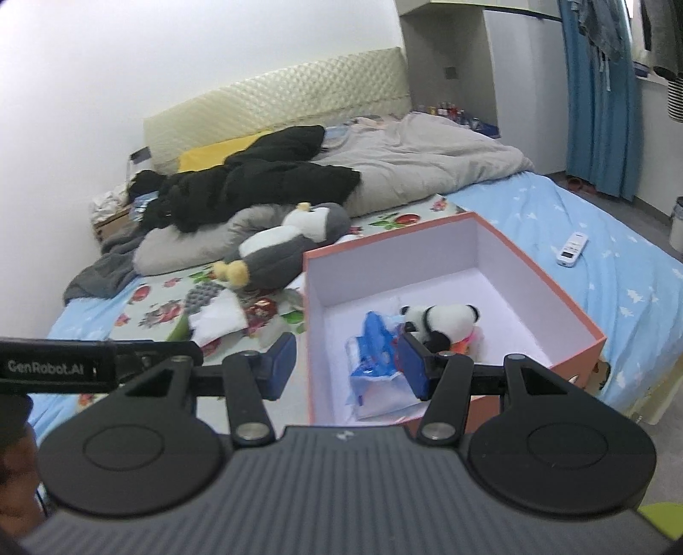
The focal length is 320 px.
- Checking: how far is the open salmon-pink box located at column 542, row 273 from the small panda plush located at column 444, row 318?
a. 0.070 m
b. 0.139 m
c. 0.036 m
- b. 0.139 m
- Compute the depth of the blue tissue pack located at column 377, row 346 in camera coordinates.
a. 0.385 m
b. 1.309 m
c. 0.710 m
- a. 0.385 m
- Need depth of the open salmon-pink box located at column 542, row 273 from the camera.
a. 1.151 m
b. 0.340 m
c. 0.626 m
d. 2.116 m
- b. 0.340 m
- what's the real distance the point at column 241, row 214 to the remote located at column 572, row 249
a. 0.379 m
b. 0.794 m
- b. 0.794 m
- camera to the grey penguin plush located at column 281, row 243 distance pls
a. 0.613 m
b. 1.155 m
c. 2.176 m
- a. 0.613 m
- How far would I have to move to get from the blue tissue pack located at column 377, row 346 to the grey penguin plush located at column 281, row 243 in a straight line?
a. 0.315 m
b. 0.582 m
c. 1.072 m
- a. 0.315 m
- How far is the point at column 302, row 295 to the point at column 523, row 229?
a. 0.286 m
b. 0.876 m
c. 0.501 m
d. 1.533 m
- c. 0.501 m
